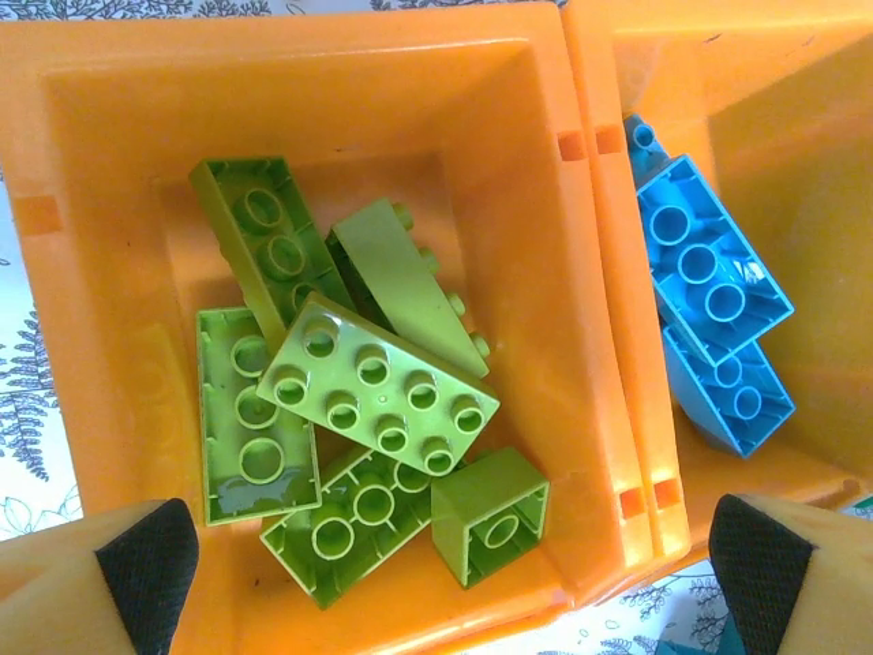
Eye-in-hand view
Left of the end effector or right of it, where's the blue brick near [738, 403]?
right
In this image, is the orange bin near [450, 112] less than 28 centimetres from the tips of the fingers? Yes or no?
yes
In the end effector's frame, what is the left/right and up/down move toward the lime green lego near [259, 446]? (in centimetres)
5.5 centimetres to the left; 2.7 centimetres down
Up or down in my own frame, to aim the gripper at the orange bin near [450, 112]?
up
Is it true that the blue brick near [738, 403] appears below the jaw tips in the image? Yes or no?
no
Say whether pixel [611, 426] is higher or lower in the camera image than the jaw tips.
higher
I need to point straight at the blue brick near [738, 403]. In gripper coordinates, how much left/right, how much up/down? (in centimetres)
11.5 centimetres to the right; 4.5 centimetres down
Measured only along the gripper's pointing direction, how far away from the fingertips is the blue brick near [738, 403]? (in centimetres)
roughly 10.5 centimetres
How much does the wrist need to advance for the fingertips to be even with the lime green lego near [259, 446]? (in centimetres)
roughly 5.5 centimetres
